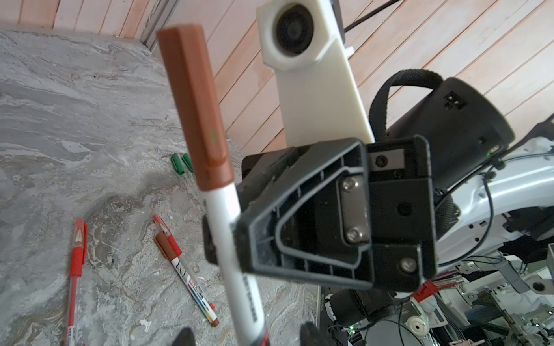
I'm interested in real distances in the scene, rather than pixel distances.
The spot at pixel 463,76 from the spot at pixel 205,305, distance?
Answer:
approximately 715 millimeters
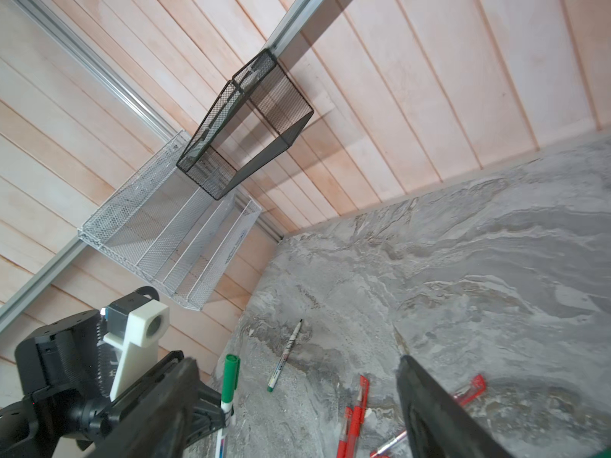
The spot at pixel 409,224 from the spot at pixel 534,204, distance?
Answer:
approximately 185 millimeters
